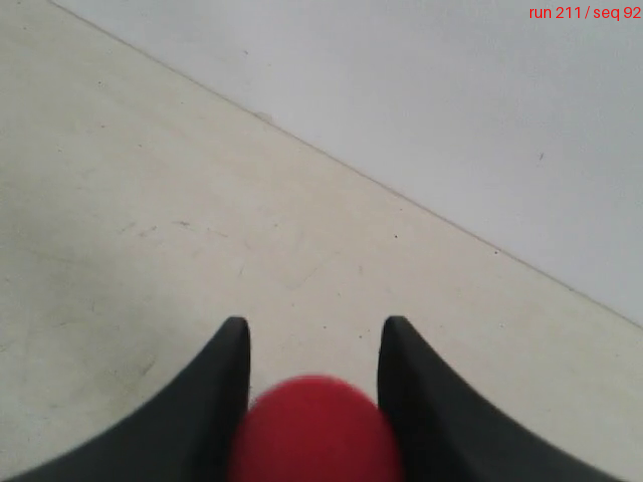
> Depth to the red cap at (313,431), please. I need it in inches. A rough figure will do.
About 4 inches.
